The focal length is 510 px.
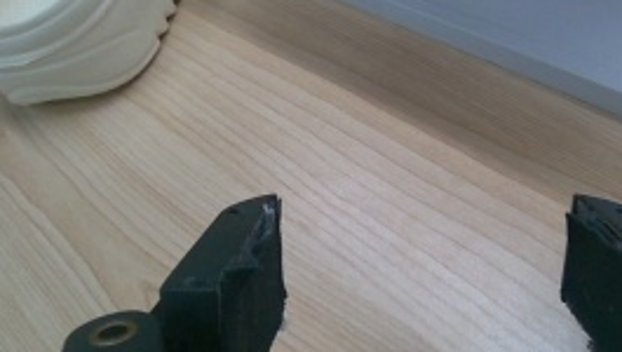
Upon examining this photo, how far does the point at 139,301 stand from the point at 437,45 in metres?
0.17

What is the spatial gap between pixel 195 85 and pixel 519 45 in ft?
0.52

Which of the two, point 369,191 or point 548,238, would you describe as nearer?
point 548,238

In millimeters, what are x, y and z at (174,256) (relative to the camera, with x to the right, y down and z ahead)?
(-53, 33, 211)

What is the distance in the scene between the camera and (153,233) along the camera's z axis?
22.2 centimetres

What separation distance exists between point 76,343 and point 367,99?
18.4 centimetres

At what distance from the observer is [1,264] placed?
9.30 inches

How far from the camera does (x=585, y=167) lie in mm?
182

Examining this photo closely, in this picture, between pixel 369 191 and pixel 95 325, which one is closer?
pixel 95 325

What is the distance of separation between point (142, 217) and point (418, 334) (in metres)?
0.13

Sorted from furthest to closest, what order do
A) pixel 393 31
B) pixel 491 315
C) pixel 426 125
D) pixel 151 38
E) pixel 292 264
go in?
pixel 151 38, pixel 393 31, pixel 426 125, pixel 292 264, pixel 491 315

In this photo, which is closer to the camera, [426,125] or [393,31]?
[426,125]

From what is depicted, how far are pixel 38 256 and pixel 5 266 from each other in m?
0.01

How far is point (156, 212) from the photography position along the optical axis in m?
0.23

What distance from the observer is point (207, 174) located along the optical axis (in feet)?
0.77

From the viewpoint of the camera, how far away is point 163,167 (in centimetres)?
24.3

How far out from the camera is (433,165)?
0.664 ft

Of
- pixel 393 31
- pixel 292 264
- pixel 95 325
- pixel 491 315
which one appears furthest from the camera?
pixel 393 31

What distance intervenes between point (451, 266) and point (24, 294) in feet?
0.57

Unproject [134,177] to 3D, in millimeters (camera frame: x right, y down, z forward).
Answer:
(-79, 1, 245)

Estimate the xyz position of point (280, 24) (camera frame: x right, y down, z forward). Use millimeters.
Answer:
(-15, -81, 284)

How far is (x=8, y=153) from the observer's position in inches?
11.00

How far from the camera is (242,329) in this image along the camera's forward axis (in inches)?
3.00
